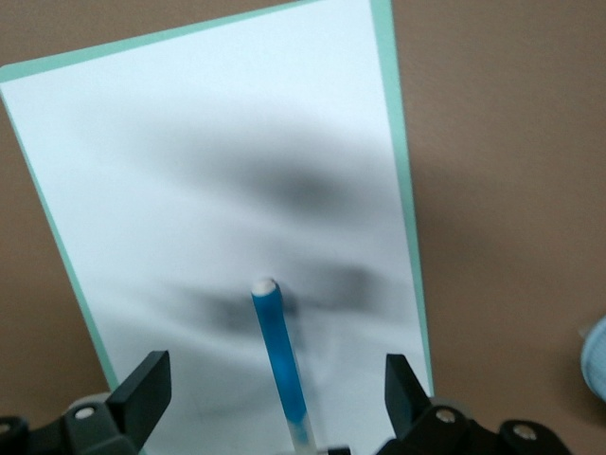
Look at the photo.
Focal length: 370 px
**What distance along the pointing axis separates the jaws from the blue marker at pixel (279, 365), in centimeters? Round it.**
6 cm more.

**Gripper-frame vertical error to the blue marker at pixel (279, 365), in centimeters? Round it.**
The gripper should go 3 cm down.

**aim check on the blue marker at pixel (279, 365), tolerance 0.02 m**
no

